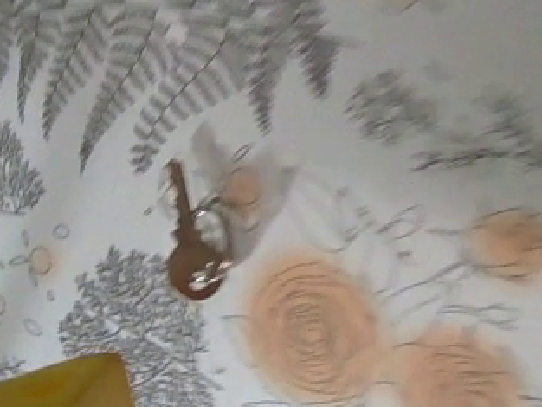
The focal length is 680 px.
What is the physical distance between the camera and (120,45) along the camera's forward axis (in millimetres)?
205

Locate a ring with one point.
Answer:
(225,250)

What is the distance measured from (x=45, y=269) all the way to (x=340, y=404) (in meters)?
0.107

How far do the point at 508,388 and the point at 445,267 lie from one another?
31 millimetres

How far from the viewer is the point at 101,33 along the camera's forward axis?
209 mm

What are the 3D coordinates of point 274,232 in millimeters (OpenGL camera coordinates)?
(1, -8, -186)

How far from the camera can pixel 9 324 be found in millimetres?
240

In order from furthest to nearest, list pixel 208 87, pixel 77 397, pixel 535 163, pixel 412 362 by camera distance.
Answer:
pixel 208 87 → pixel 412 362 → pixel 535 163 → pixel 77 397

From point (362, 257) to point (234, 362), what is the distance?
0.050 meters

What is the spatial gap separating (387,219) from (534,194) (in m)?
0.037

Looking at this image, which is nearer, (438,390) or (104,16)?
(438,390)

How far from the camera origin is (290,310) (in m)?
0.186

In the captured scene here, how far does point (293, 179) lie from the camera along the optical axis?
0.181 metres

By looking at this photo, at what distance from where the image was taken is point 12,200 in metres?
0.234

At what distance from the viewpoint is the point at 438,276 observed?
16.4 cm

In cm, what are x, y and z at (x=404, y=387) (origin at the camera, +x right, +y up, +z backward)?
(3.3, -4.5, -17.2)

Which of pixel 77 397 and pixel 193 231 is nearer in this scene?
pixel 77 397

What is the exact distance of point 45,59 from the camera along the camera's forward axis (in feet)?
0.725
